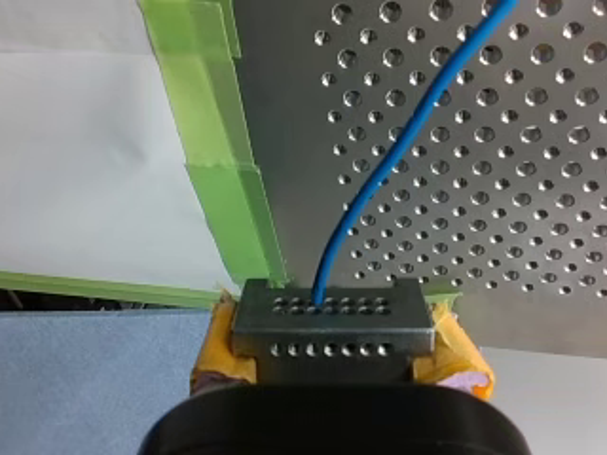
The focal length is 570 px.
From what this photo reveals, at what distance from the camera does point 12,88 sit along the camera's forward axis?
12.81 inches

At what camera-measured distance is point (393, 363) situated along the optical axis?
0.118m

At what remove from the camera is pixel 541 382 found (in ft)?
1.485

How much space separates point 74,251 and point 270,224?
0.557ft

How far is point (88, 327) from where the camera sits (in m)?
0.475

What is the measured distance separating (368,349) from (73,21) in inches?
9.45

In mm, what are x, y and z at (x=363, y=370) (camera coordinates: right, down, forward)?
(13, 30, 119)

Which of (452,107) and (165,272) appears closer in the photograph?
(452,107)

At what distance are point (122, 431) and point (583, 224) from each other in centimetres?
44.5

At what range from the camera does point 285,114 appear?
28.8cm

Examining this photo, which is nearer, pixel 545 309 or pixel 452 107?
pixel 452 107

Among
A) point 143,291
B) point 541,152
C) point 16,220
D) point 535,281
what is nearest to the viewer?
point 541,152

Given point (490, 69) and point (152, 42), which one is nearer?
point (490, 69)

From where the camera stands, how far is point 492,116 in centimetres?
26.0

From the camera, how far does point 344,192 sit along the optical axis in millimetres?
317

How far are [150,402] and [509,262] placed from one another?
0.347 metres

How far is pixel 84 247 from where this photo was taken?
16.67 inches

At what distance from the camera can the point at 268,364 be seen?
12.0cm

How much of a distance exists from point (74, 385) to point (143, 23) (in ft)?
1.182

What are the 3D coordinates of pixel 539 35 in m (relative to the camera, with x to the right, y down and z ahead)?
(0.094, -0.077, 0.228)

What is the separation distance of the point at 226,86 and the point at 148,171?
0.293 ft

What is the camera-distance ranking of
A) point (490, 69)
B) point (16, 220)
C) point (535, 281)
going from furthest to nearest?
1. point (16, 220)
2. point (535, 281)
3. point (490, 69)

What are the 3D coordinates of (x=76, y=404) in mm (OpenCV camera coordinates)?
(-206, 162, 524)
